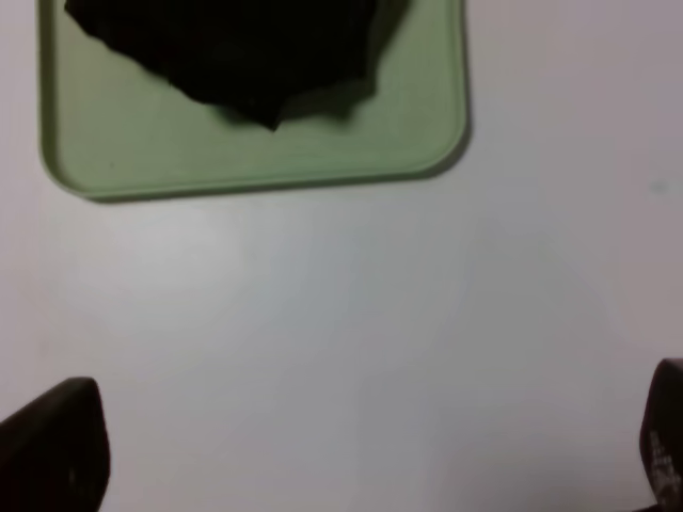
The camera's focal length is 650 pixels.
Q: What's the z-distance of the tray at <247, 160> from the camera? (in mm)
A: I'd say 404 millimeters.
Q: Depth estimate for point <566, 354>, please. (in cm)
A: Roughly 38.5 centimeters from the viewpoint.
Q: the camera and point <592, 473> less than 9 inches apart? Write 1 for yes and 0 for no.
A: 0
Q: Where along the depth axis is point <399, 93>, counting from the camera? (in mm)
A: The camera is 401 millimeters from point <399, 93>.
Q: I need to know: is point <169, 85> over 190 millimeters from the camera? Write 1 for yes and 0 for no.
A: 1
